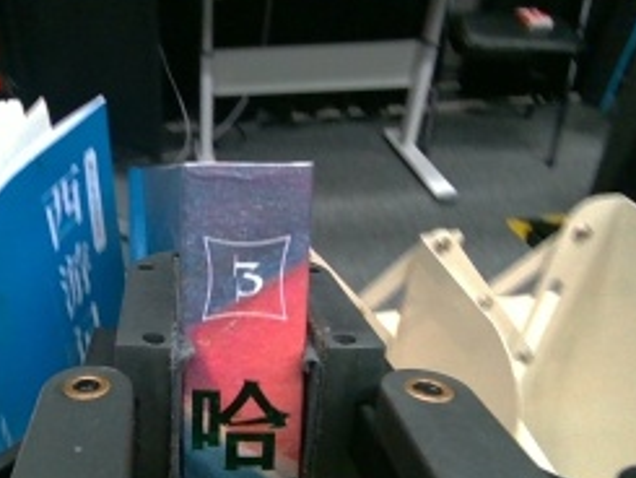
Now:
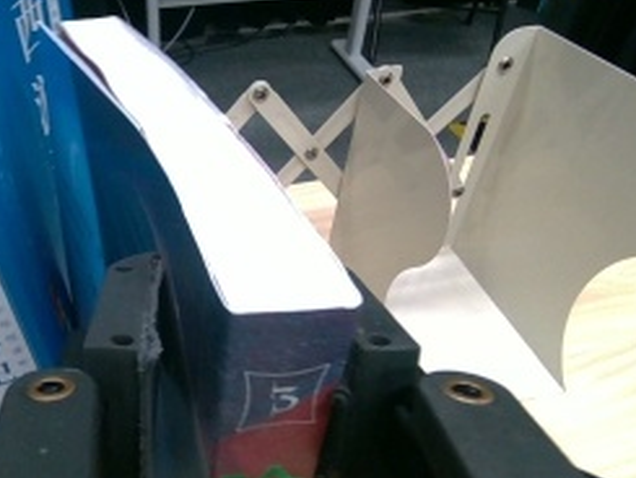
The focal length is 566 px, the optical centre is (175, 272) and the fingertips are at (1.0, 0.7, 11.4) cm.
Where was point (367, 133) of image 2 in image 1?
[422, 291]
